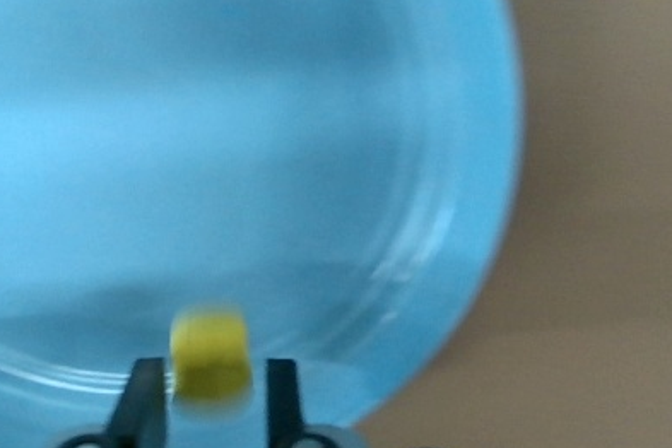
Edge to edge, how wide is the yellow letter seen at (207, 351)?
1.7 centimetres.
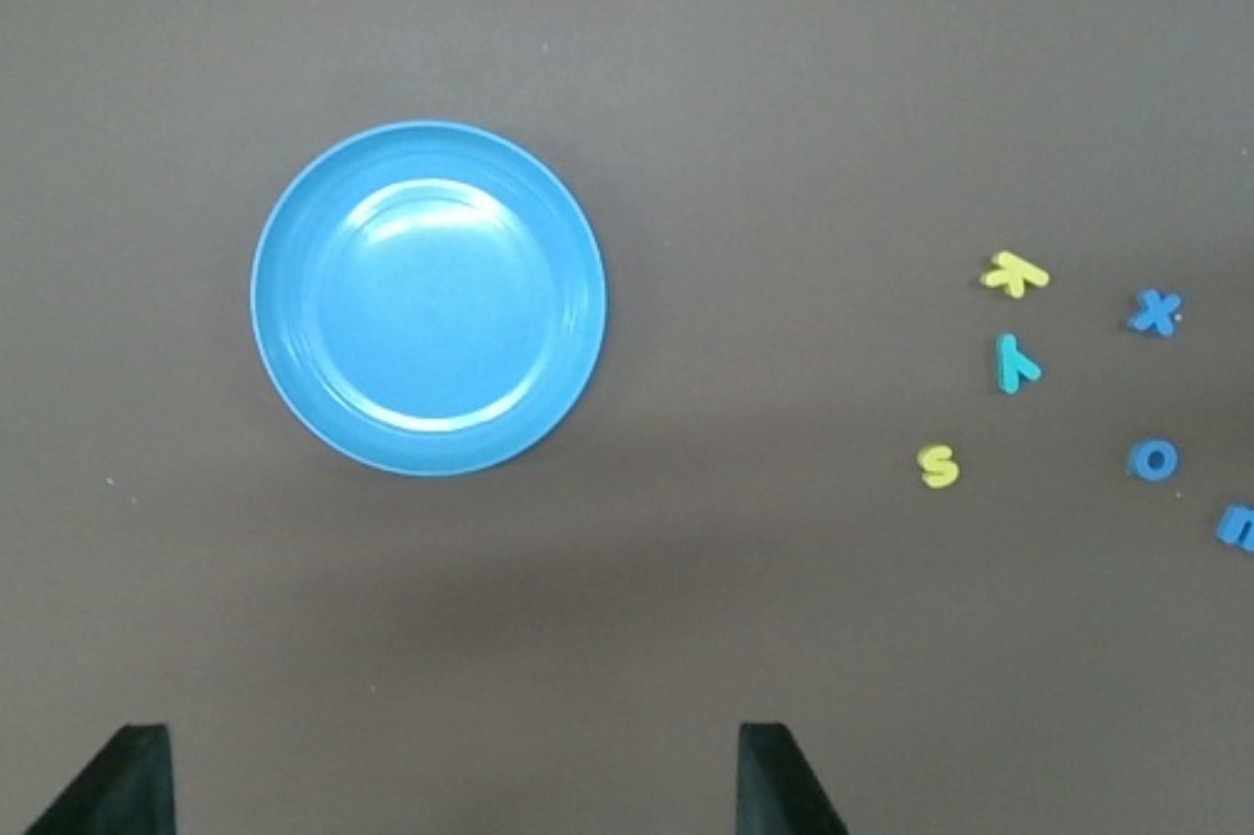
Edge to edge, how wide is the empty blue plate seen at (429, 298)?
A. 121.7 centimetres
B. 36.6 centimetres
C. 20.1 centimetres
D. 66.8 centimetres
C
